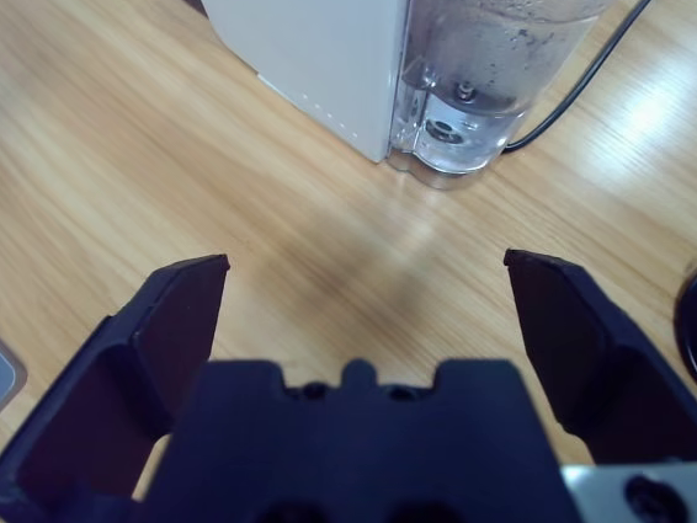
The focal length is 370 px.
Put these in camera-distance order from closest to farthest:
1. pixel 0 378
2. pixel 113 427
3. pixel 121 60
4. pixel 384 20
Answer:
1. pixel 113 427
2. pixel 384 20
3. pixel 0 378
4. pixel 121 60

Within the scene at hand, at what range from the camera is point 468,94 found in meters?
0.181

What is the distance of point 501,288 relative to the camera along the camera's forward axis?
0.253m

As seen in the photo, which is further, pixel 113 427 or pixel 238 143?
pixel 238 143

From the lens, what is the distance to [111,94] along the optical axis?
11.76 inches

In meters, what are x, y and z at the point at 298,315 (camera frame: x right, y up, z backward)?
(-0.034, -0.037, -0.250)

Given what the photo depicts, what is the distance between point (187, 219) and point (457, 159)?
19.3cm

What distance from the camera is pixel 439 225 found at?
0.265 m

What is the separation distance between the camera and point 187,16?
1.044 ft

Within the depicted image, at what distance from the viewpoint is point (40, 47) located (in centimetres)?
31.4

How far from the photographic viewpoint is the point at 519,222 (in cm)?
26.5

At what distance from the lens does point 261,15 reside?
230 millimetres

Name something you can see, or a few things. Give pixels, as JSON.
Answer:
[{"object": "clear water tank", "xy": [494, 62]}]

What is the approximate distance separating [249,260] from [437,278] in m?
0.134

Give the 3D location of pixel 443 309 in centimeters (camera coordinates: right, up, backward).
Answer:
(6.6, -3.3, -25.0)

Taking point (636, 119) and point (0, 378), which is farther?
point (636, 119)

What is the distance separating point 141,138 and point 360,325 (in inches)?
8.68

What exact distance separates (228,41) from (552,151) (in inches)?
10.48
